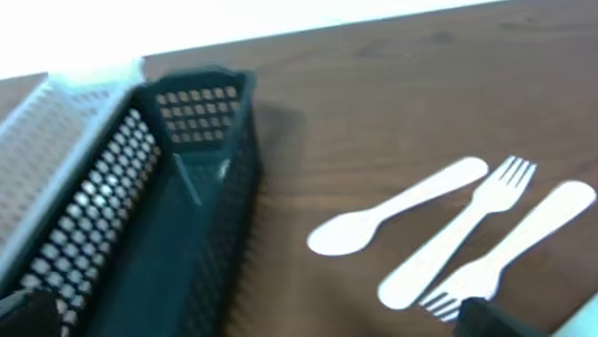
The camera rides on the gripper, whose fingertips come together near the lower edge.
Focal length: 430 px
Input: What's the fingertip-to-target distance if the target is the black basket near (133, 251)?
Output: 0.29 m
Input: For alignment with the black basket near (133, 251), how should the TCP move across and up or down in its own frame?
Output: 0.10 m left, then 0.14 m down
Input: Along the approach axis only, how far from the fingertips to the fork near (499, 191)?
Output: 0.22 m
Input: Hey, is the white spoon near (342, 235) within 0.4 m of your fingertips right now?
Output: yes
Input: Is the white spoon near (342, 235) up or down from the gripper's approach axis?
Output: down
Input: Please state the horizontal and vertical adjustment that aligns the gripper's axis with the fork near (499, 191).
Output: 0.19 m right, then 0.08 m down
